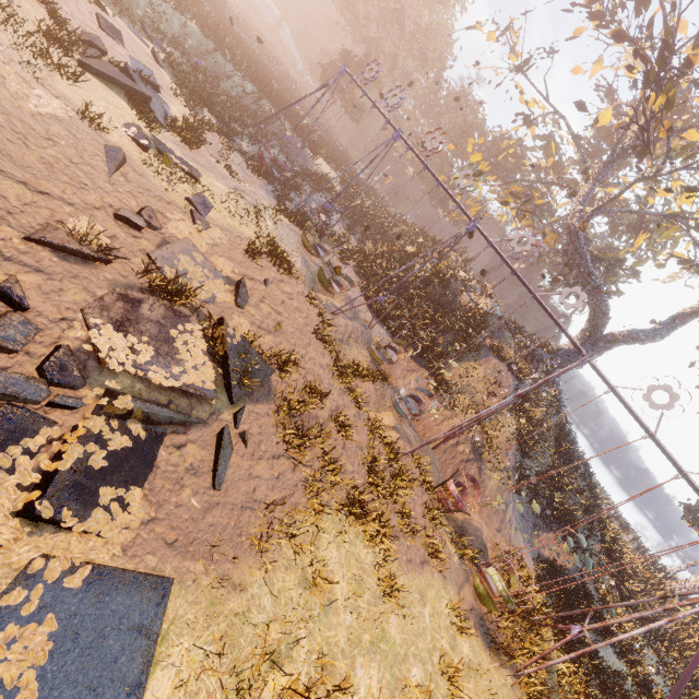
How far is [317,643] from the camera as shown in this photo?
549 centimetres

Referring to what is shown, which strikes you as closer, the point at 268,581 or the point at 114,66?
the point at 268,581

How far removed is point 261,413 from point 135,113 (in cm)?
1083

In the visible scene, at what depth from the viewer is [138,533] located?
4516 millimetres

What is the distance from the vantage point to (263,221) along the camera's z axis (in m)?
13.8

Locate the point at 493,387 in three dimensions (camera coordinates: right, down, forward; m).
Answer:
(7.81, 2.05, 19.00)

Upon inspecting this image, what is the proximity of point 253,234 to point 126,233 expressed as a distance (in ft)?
18.0

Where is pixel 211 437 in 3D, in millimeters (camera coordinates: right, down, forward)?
(-2457, 1563, 6215)

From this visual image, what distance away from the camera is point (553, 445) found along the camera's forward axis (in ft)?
67.8

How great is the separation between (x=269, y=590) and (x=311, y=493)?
216 centimetres

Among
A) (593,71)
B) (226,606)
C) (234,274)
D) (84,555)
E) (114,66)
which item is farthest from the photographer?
(593,71)

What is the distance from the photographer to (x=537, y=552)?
675 inches

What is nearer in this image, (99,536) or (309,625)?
(99,536)

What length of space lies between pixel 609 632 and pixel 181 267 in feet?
73.8

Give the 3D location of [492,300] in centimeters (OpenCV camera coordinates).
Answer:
(951, -324, 2333)

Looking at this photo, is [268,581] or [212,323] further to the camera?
[212,323]

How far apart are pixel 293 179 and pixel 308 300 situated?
40.6ft

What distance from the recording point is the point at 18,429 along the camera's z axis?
13.5 ft

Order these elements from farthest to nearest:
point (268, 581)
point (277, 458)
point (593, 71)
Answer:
point (593, 71) → point (277, 458) → point (268, 581)

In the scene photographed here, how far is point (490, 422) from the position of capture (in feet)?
57.7

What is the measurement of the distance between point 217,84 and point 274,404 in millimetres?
22691

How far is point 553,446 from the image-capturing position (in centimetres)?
2069

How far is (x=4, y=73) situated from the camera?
7309mm
